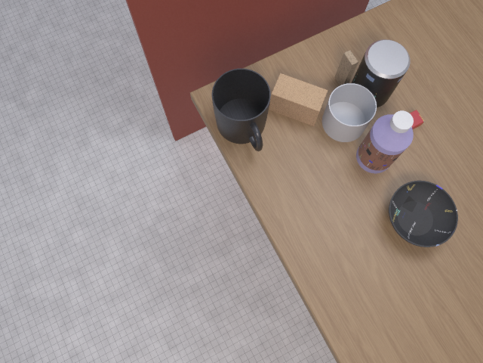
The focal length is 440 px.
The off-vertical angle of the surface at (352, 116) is 90 deg.
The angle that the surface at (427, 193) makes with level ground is 53 deg.
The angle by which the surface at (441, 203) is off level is 55 deg.
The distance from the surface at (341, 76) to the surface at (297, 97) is 0.111 metres.
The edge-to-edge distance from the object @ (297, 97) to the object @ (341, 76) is 0.054 metres.
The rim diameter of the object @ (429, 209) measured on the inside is 0.106 metres.
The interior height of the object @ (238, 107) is 0.093 metres.
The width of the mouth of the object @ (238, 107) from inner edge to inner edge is 0.091 metres.
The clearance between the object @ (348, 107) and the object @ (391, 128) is 0.011 metres.
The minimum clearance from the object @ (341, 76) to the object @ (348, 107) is 0.029 metres.
